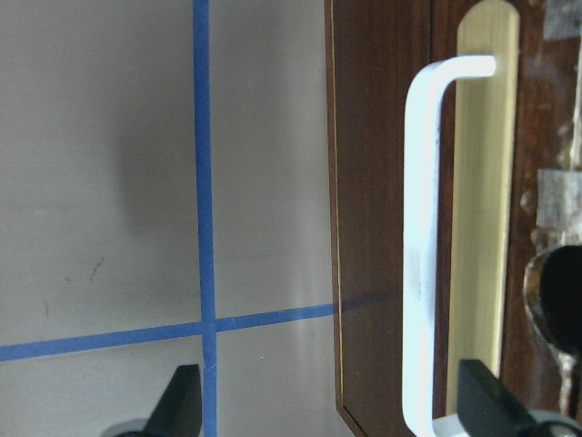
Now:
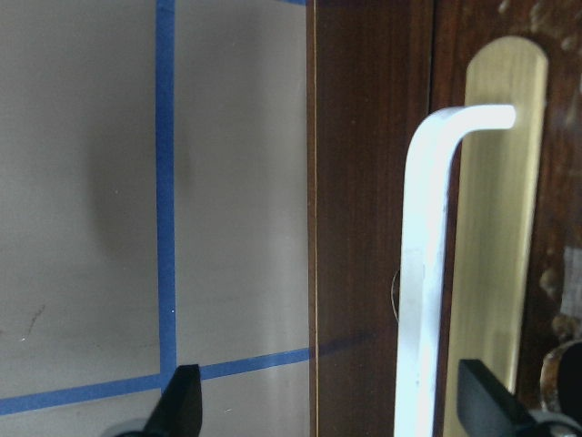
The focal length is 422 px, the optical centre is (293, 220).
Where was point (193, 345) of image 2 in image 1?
[229, 297]
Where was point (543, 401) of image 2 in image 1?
[526, 305]
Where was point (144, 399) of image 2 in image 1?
[188, 344]
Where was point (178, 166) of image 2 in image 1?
[214, 136]
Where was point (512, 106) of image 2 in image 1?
[492, 57]
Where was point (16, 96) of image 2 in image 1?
[78, 76]
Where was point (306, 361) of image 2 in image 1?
[330, 316]
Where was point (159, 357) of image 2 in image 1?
[200, 306]
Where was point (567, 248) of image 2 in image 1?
[539, 170]
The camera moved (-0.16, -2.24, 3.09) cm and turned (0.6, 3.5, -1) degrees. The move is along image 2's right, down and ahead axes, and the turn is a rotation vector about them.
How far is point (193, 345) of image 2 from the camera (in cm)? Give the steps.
Same point in image 1: (229, 297)
Lens distortion: small
Corrected for the turn = (229, 297) rotated by (-0.6, -3.5, 1) degrees = (201, 301)
Shift in y = 301 - 345 = -44 px
Pixels from centre = 301 - 220 = 81 px
Depth = (focal length · move down - pixels from centre · move ahead) / shift = (422 · (-2.24) - 81 · 3.09) / (-44) = (-945.28 - 250.29) / (-44) = -1195.57 / (-44) = 27.2 cm
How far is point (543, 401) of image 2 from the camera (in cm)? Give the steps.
Same point in image 1: (526, 305)
Lens distortion: small
Corrected for the turn = (526, 305) rotated by (-0.6, -3.5, 1) degrees = (492, 311)
Shift in y = 311 - 401 = -90 px
Pixels from centre = 311 - 220 = 91 px
Depth = (focal length · move down - pixels from centre · move ahead) / shift = (422 · (-2.24) - 91 · 3.09) / (-90) = (-945.28 - 281.19) / (-90) = -1226.47 / (-90) = 13.6 cm
